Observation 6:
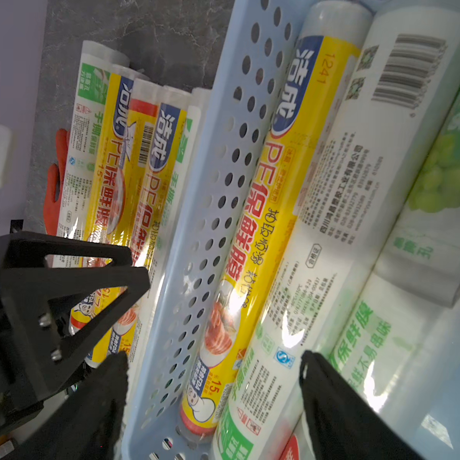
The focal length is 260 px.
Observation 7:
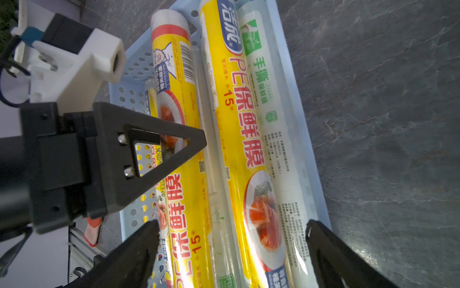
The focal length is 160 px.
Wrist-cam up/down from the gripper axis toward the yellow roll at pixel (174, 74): Up.
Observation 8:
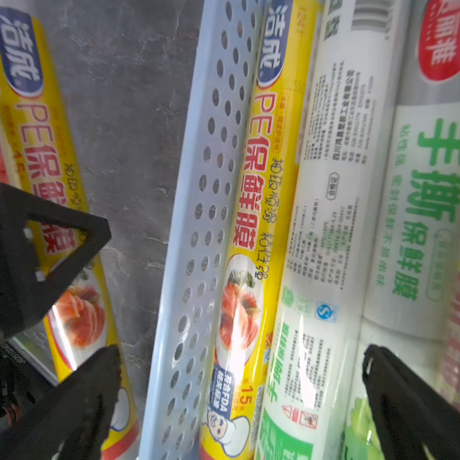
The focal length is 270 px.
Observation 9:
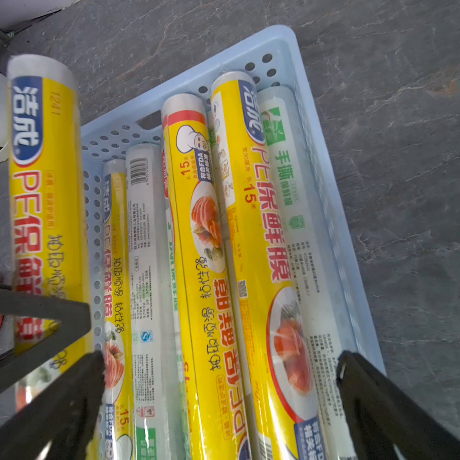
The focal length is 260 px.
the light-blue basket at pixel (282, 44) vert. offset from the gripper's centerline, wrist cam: 4.6 inches up.
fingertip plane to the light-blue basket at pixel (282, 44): 6.9 inches.
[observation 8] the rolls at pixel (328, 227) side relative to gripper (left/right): Right.
